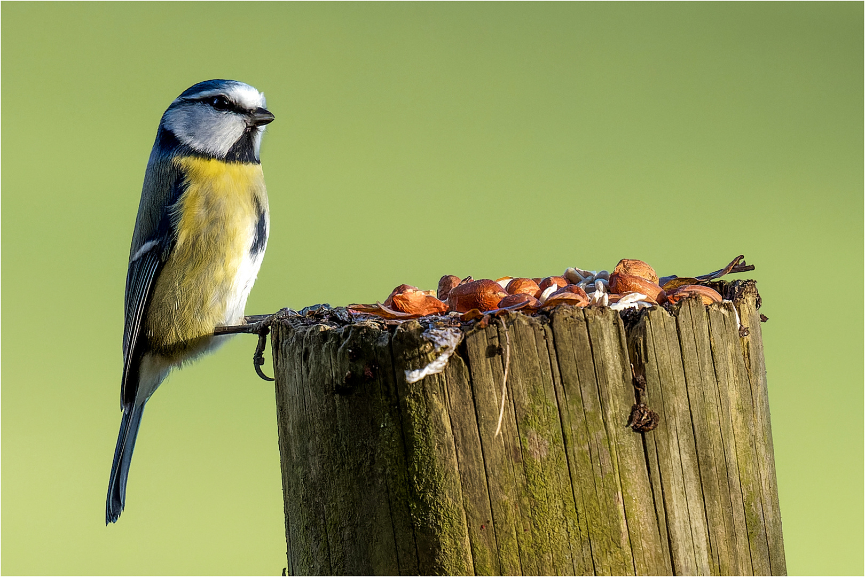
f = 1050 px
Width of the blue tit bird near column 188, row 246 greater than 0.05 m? No
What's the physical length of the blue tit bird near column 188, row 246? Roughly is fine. 12 cm
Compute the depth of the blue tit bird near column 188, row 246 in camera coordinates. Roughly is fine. 26 cm
